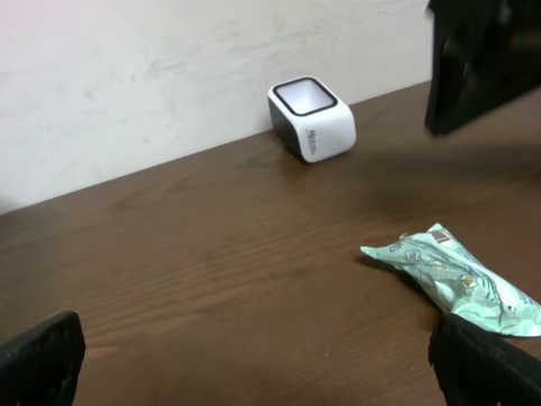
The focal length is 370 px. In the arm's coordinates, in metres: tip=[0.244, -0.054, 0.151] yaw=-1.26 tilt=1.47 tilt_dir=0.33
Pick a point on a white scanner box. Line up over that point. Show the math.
White scanner box: at (312, 117)
Where the gripper would land: below the image
Offset right in the image: about 0.060 m
Offset up in the image: about 0.403 m
Image right, in the arm's axes = (cos(yaw), sin(yaw)) = (cos(-1.26), sin(-1.26)) = (0.306, -0.952)
Image up, in the arm's axes = (-sin(yaw), cos(yaw)) = (0.952, 0.306)
Move = offset right * image right + offset up * image up = 0.060 * (0.306, -0.952) + 0.403 * (0.952, 0.306) = (0.402, 0.066) m
Target = tip + move = (0.244, -0.054) + (0.402, 0.066) = (0.646, 0.012) m
Distance to move = sqrt(0.402^2 + 0.066^2) = 0.407 m
Lined up before the move (within 0.02 m)? 0.407 >= 0.02, so no
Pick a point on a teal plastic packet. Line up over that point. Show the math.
Teal plastic packet: at (466, 284)
Where the gripper would land: below the image
Offset right in the image: about 0.136 m
Offset up in the image: about 0.136 m
Image right, in the arm's axes = (cos(yaw), sin(yaw)) = (cos(-1.26), sin(-1.26)) = (0.306, -0.952)
Image up, in the arm's axes = (-sin(yaw), cos(yaw)) = (0.952, 0.306)
Move = offset right * image right + offset up * image up = 0.136 * (0.306, -0.952) + 0.136 * (0.952, 0.306) = (0.171, -0.088) m
Target = tip + move = (0.244, -0.054) + (0.171, -0.088) = (0.415, -0.142) m
Distance to move = sqrt(0.171^2 + (-0.088)^2) = 0.192 m
Lined up before the move (within 0.02 m)? 0.192 >= 0.02, so no
